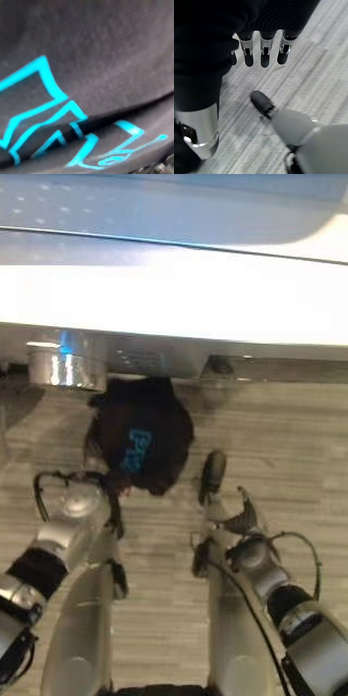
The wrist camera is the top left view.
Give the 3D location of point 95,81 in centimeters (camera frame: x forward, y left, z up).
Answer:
(7.0, -0.5, 0.3)

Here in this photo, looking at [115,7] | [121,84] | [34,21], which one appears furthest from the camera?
[121,84]

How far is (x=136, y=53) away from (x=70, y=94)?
0.143 feet

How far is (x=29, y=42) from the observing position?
55mm

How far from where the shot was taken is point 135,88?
0.07 meters

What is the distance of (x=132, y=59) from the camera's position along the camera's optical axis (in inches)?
2.55

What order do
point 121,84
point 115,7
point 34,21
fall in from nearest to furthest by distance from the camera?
point 115,7, point 34,21, point 121,84

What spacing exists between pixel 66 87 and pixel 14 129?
0.04 meters

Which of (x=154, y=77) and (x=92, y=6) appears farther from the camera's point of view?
(x=154, y=77)

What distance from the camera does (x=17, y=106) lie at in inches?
2.64

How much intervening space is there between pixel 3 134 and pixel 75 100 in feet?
0.18

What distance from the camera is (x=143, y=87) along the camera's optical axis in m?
0.07

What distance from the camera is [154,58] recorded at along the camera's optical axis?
6.7cm

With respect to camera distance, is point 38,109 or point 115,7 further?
point 38,109

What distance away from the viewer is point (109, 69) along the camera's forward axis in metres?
0.07

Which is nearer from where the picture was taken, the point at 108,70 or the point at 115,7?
the point at 115,7

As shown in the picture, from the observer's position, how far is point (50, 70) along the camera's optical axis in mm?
60

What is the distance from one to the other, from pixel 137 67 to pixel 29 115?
7.4 cm

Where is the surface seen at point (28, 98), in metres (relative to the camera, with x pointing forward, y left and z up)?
(0.066, 0.035, -0.007)

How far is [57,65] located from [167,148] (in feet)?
0.43

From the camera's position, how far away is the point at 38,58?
2.27 inches

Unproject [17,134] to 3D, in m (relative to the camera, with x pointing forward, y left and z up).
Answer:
(0.068, 0.044, -0.030)
